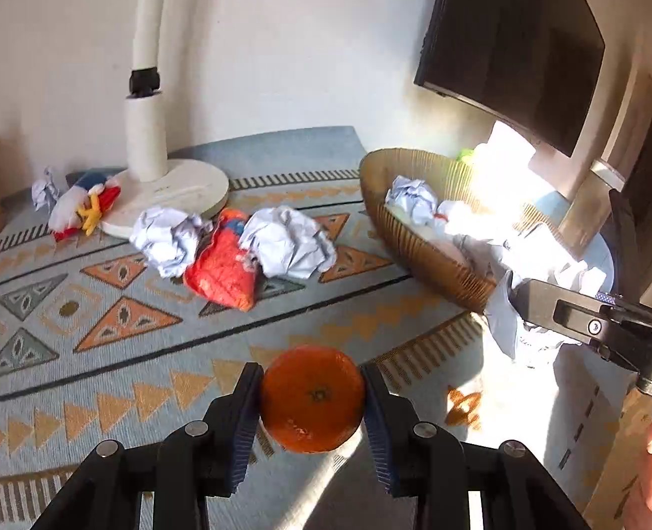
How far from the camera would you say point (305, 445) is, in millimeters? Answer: roughly 88mm
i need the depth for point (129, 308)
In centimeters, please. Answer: roughly 19.1cm
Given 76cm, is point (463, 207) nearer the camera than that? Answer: yes
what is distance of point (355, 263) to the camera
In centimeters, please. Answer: roughly 28.2cm
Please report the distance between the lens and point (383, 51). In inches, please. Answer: roughly 16.3in
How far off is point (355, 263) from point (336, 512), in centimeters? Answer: roughly 20.7cm
